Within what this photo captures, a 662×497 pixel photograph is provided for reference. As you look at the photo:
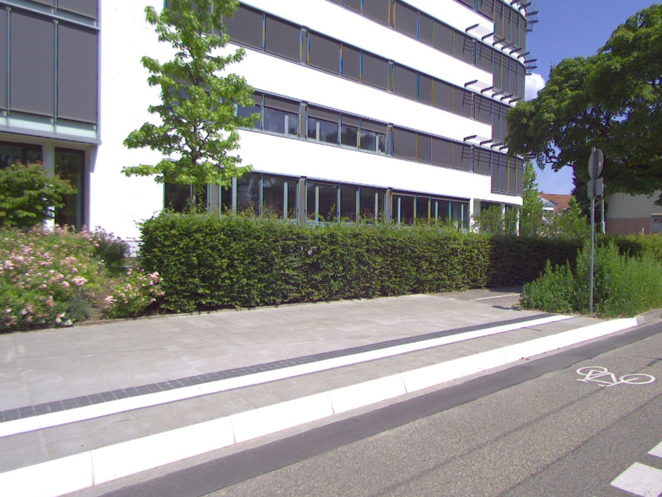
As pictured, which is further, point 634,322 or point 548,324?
point 634,322

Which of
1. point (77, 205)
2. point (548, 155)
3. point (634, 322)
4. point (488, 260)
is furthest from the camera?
point (548, 155)

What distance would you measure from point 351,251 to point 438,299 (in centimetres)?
248

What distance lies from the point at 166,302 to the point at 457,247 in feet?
27.4

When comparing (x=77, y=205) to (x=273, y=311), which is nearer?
(x=273, y=311)

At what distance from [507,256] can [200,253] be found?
10415mm

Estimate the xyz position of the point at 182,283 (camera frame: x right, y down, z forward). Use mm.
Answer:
(-2749, 626, 8586)

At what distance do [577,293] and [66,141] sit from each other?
48.1 feet

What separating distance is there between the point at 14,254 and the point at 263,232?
4179 mm

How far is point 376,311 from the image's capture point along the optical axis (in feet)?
29.7

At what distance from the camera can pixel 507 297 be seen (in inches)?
461

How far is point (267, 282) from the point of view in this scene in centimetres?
961

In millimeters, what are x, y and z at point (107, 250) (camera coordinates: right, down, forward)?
(-5159, 48, 10846)

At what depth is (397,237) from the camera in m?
11.7

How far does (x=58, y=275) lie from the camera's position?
287 inches

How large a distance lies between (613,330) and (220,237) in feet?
25.0

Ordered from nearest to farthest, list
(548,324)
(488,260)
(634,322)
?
(548,324)
(634,322)
(488,260)

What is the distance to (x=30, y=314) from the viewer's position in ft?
23.0

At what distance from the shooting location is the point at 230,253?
9.03 m

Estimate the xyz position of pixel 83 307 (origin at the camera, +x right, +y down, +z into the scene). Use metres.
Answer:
(-3.98, 0.93, 7.58)

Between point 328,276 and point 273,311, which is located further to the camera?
point 328,276

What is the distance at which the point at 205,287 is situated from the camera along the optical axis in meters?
8.80

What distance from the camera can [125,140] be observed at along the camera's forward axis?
987cm
